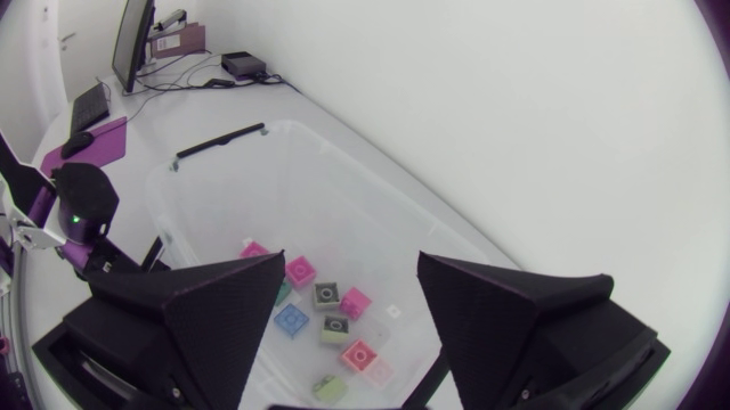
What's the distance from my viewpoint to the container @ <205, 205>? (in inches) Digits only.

10.8

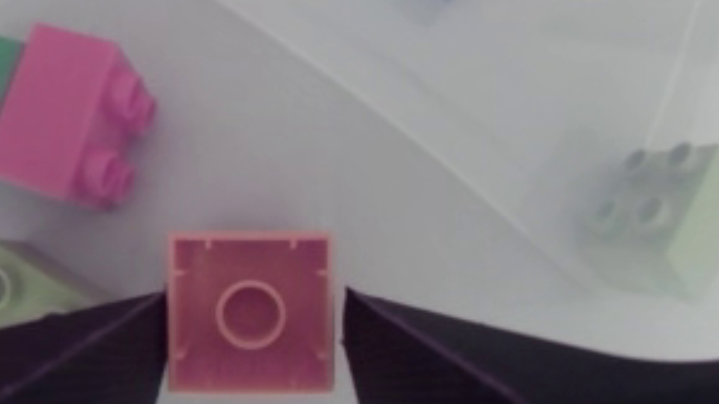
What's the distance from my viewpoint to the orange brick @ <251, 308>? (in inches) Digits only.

4.7

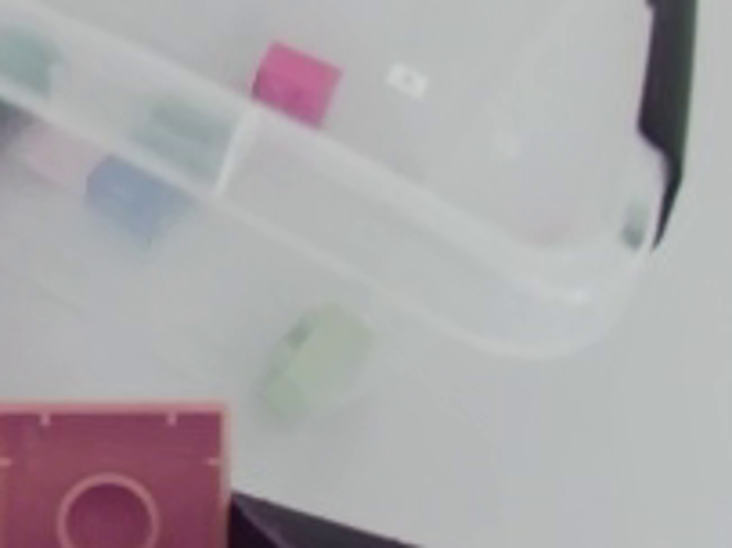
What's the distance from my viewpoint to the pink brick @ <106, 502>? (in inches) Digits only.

3.6

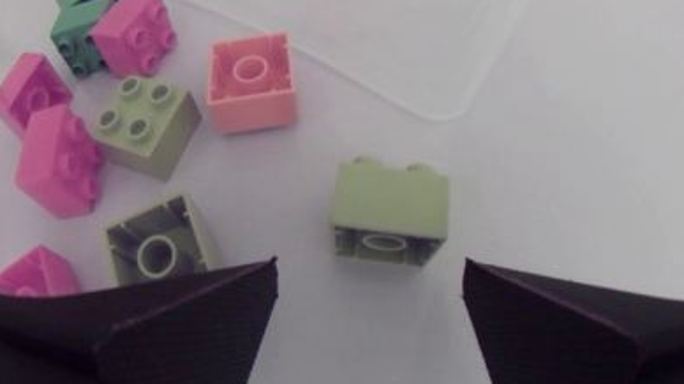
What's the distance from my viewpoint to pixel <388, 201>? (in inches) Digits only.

4.2

